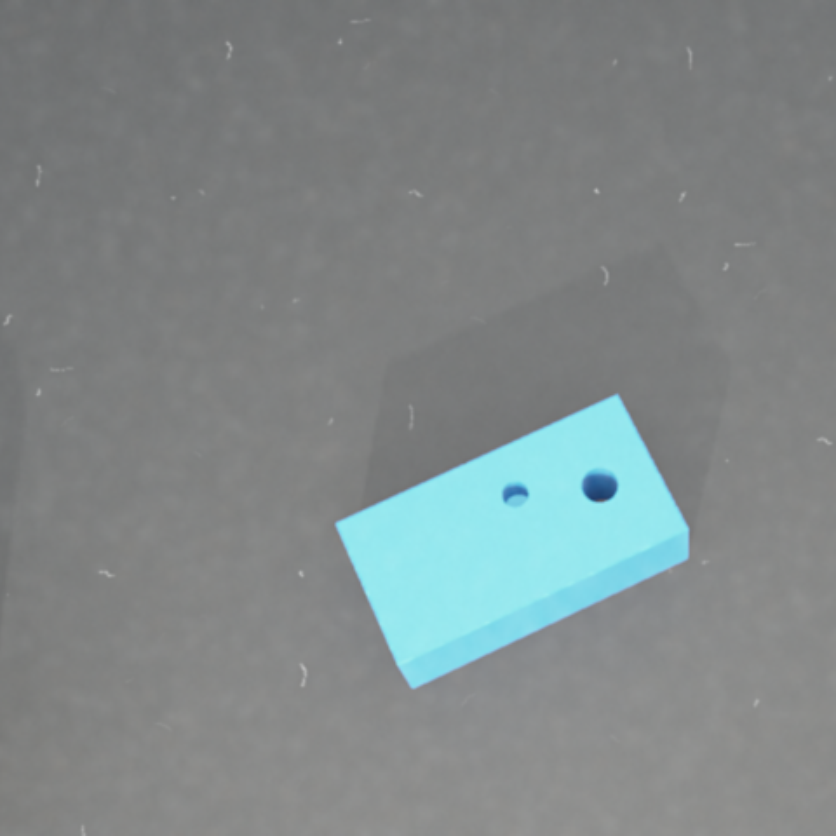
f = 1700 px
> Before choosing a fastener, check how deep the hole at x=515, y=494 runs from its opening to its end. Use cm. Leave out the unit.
1.2
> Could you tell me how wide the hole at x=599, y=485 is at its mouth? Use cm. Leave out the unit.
1.0
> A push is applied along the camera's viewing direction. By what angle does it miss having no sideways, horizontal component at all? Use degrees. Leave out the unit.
23
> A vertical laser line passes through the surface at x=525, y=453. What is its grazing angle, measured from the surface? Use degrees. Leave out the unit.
90
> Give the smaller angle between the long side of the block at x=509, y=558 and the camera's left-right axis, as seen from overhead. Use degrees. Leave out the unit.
23
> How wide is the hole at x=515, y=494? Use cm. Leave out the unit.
0.8
